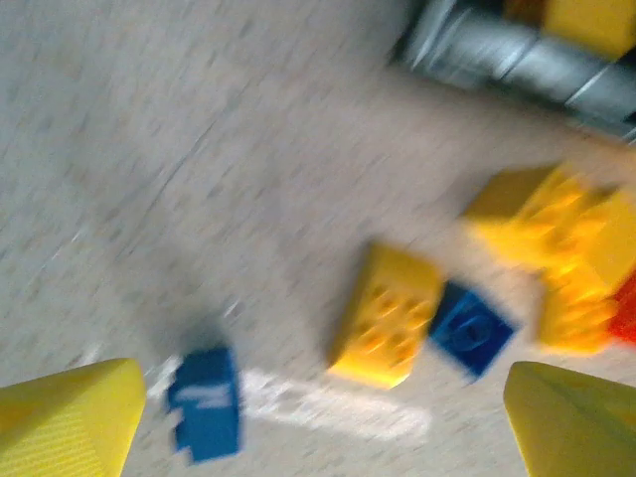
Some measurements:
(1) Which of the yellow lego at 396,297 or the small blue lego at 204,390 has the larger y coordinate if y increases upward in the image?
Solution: the yellow lego
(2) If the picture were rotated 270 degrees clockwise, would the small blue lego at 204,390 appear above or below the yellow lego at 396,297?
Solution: below
